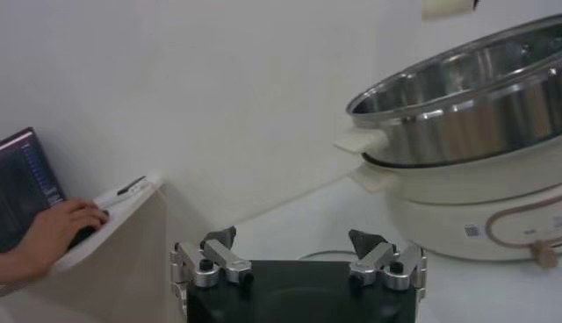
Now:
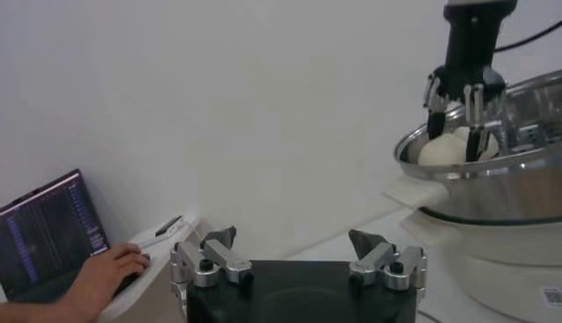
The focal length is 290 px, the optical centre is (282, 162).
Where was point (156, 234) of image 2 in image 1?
[118, 193]
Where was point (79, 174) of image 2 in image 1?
[32, 133]
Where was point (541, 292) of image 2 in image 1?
[462, 228]
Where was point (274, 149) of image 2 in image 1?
[238, 109]
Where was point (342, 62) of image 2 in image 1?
[306, 21]
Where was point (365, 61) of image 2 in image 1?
[330, 20]
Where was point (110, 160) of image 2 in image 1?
[66, 118]
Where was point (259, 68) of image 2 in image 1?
[222, 24]
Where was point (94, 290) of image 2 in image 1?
[46, 240]
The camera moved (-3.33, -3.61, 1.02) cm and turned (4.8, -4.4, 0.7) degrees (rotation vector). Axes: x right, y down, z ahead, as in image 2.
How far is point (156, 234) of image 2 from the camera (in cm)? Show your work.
Match in image 1: (118, 193)
Lens distortion: small
Corrected for the turn = (118, 193) rotated by (-4.8, 4.4, -0.7) degrees = (145, 218)
Shift in y = 218 - 234 = -16 px
Pixels from centre = 218 - 162 = 56 px
Depth = (focal length * move down - pixels from centre * move ahead) / shift = (290 * (-3.61) - 56 * 1.02) / (-16) = (-1046.9 - 57.12) / (-16) = -1104.02 / (-16) = 69.0 cm
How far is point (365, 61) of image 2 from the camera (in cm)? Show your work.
Match in image 1: (330, 20)
Lens distortion: small
Corrected for the turn = (330, 20) rotated by (-4.8, 4.4, -0.7) degrees = (349, 46)
Shift in x = 349 - 365 = -16 px
Pixels from centre = 349 - 282 = 67 px
Depth = (focal length * move right - pixels from centre * move ahead) / shift = (290 * (-3.33) - 67 * 1.02) / (-16) = (-965.7 - 68.34) / (-16) = -1034.04 / (-16) = 64.6 cm
